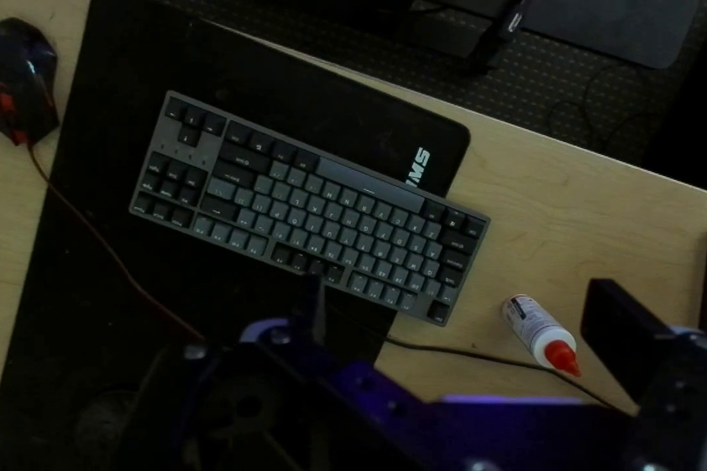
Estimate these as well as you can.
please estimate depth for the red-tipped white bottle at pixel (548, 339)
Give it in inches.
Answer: That's 18.0 in.
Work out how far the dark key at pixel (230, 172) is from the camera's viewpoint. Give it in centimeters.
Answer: Roughly 48.8 cm from the viewpoint.
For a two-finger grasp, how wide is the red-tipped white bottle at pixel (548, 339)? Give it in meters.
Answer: Maybe 0.038 m.
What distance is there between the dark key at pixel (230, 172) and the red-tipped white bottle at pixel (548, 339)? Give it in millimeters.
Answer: About 353 mm, straight-line.
